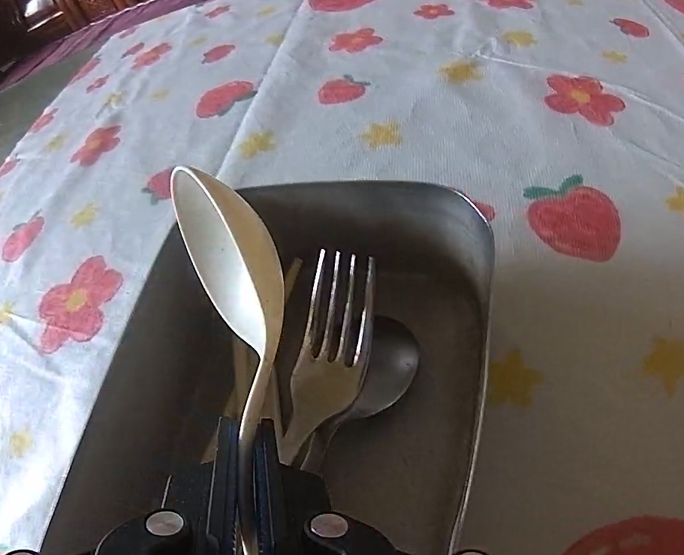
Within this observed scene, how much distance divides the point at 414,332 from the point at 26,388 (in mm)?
217

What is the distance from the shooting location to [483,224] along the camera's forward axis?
144 millimetres

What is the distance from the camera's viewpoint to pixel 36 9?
1167mm

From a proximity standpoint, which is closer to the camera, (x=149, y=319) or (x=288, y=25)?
(x=149, y=319)

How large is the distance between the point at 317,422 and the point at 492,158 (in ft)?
0.552

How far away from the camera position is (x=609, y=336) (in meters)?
0.167

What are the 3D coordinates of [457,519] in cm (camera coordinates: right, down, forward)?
(4.3, 8.0, 13.9)

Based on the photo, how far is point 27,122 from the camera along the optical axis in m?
0.482

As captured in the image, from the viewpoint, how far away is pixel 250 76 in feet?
1.162

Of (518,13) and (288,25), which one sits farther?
(288,25)

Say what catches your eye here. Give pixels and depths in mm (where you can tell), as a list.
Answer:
- metal spoon [387, 366]: 177 mm
- metal fork [335, 332]: 163 mm
- metal tray [477, 295]
- white spoon [230, 272]: 143 mm

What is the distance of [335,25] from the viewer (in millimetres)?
377

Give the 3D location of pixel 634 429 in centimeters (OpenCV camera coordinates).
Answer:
(11.5, 5.2, 14.3)

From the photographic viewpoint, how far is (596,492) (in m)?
0.135

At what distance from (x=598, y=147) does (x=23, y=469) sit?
36.0 centimetres

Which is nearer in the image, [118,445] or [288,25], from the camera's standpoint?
[118,445]

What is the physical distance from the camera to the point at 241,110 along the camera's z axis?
0.323 metres

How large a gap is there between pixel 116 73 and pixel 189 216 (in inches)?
17.15
